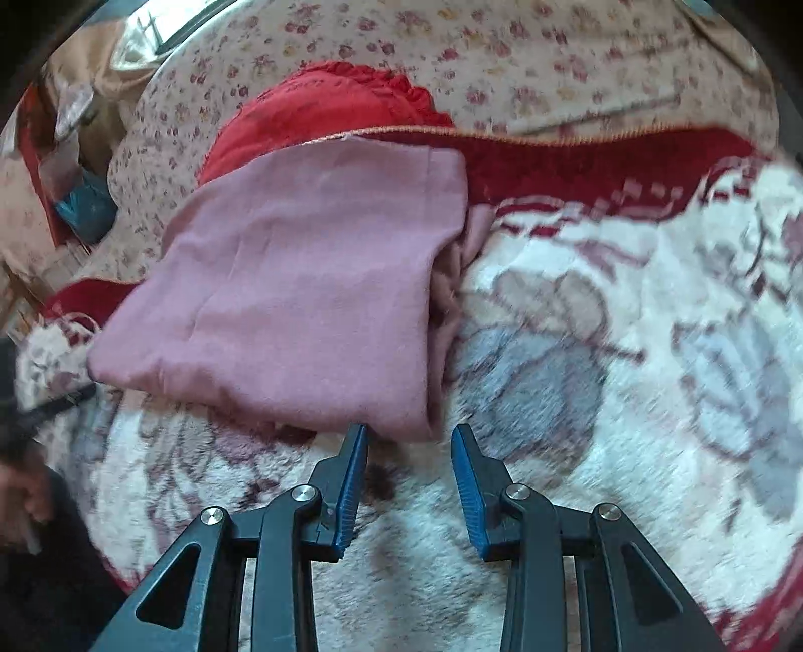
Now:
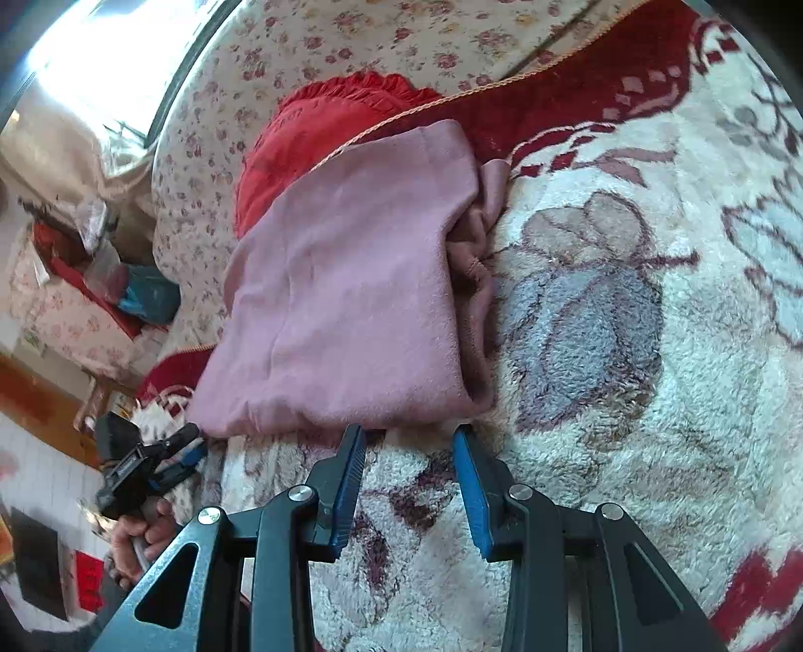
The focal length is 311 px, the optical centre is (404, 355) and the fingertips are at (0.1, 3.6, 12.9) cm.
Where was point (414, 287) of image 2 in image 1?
[387, 301]
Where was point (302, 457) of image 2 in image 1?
[211, 436]
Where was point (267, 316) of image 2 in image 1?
[202, 274]
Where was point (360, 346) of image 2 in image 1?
[307, 339]
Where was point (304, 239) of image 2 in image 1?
[270, 209]
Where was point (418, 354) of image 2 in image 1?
[380, 368]
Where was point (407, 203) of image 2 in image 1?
[390, 215]
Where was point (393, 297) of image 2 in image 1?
[358, 302]
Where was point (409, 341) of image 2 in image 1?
[371, 352]
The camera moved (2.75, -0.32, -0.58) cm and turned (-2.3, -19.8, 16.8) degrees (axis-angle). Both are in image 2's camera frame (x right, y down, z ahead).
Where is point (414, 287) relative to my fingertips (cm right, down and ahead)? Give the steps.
Match in image 1: (387, 301)
Lens distortion: small
With the camera's turn undone = (387, 301) rotated by (2.3, 19.8, -16.8) degrees = (478, 277)
Parallax in x = 478 - 414 = 64 px
Pixels from centre = 478 - 404 = 74 px
Depth = (focal length × move right - pixels from centre × move ahead) / parallax = (311 × 2.75 - 74 × (-0.58)) / 64 = (855.25 - (-42.92)) / 64 = 898.17 / 64 = 14.0 cm
Right of the camera = (x - centre x) × depth / focal length = (414 - 404) × 14.0 / 311 = 0.5 cm
Down from the camera = (y - centre y) × depth / focal length = (287 - 355) × 14.0 / 311 = -3.1 cm
Offset = (right, down, depth) - fingertips = (0.5, -3.1, 14.0) - (0.1, 3.6, 12.9) = (0.4, -6.7, 1.1) cm
Between the fingers? no
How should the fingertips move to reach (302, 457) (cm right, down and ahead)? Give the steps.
Match in image 1: (211, 436)
Lens distortion: too large to triangulate
Depth ≈ 18.0 cm
Right of the camera ≈ -6.3 cm
Down from the camera ≈ 6.4 cm
Offset = (right, down, depth) - fingertips = (-6.3, 6.4, 18.0) - (0.1, 3.6, 12.9) = (-6.4, 2.8, 5.1) cm
Between the fingers? no
